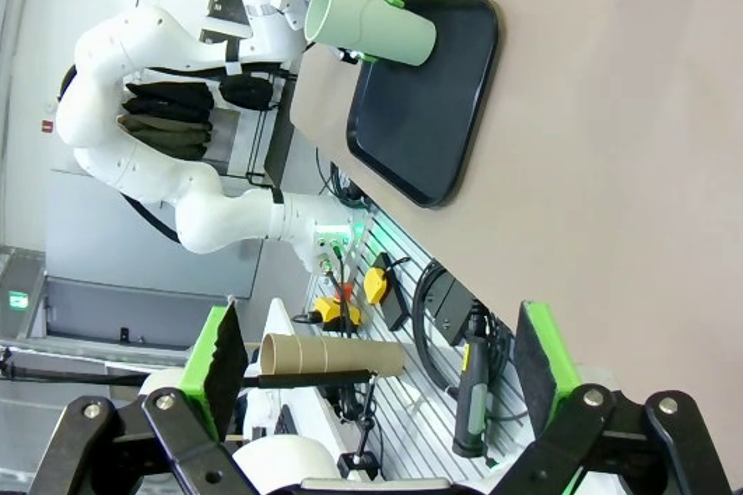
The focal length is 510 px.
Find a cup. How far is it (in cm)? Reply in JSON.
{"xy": [346, 17], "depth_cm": 59.1}
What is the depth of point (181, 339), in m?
4.810
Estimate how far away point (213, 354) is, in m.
0.114
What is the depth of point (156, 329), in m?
4.665
